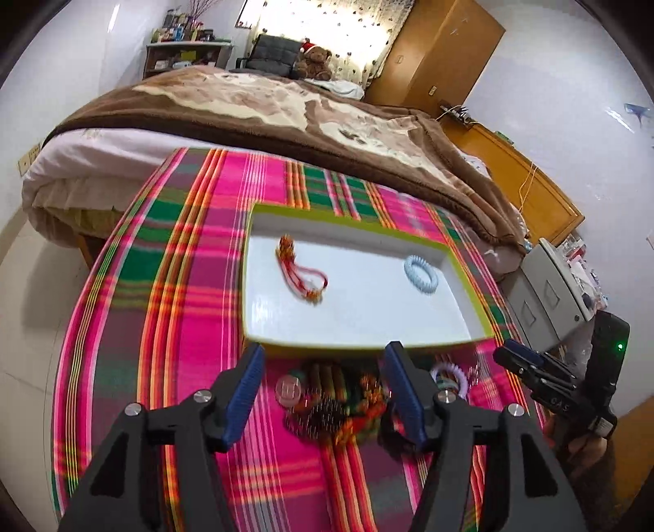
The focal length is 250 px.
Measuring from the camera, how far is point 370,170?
541 millimetres

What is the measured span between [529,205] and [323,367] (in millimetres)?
1521

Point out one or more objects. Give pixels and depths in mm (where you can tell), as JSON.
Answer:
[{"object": "pale blue spiral hair tie", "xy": [423, 273]}, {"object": "brown blanket", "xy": [285, 107], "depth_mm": 818}, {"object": "plaid cloth", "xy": [171, 287], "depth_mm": 181}, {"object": "grey cabinet", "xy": [548, 295]}, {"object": "lilac spiral tie", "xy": [449, 374]}, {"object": "red corded ornament", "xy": [301, 271], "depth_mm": 242}]

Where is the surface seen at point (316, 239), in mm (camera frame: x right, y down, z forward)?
(-7, -48, 281)

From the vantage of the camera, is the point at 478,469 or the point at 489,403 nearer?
the point at 478,469

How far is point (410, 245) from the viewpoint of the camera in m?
0.320

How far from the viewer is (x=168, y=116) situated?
37.9cm

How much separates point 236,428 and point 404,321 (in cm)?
21.5

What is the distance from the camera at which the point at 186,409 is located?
0.067m

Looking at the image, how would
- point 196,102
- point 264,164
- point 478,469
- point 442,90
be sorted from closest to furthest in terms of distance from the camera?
point 478,469 < point 264,164 < point 196,102 < point 442,90

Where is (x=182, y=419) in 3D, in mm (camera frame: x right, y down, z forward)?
(-45, 44, 63)

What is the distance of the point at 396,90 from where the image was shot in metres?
1.600

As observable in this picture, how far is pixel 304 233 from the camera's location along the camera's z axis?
0.272 metres

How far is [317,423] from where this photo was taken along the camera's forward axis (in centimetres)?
14.8

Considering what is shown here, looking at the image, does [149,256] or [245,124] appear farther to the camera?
[245,124]

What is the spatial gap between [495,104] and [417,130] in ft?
2.755

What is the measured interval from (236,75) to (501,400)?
182.7cm

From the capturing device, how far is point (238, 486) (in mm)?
114
